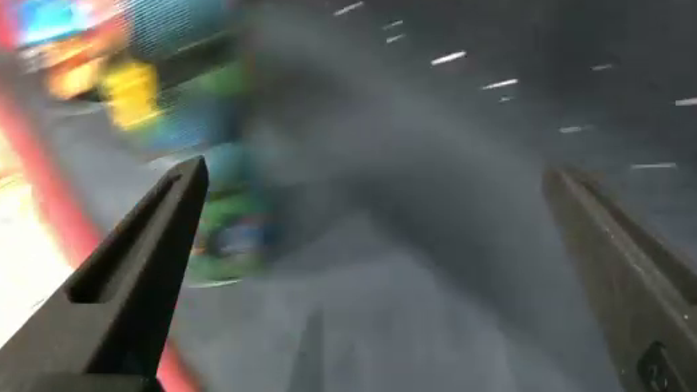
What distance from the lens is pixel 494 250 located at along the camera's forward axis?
0.30m

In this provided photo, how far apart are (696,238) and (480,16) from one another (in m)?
0.22

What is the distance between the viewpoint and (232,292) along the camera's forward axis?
0.861 feet

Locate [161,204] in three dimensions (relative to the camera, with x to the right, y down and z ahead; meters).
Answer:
(-0.043, 0.002, 0.101)

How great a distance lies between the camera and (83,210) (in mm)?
288

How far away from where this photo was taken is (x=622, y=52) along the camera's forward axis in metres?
0.28

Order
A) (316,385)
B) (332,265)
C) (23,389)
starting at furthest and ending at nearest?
(332,265) → (316,385) → (23,389)

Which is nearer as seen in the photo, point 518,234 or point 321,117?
point 518,234

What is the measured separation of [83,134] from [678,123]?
0.43 meters

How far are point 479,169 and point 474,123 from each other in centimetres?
4.0

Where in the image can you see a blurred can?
(216,146)

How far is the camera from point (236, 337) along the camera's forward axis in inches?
9.58

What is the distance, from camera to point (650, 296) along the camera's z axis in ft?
0.26

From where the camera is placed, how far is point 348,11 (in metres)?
0.43

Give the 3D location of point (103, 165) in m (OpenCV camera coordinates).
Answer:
(-0.180, -0.023, 0.318)

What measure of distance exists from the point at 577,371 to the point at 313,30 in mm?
388

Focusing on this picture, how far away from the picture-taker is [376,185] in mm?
331

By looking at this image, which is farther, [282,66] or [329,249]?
[282,66]
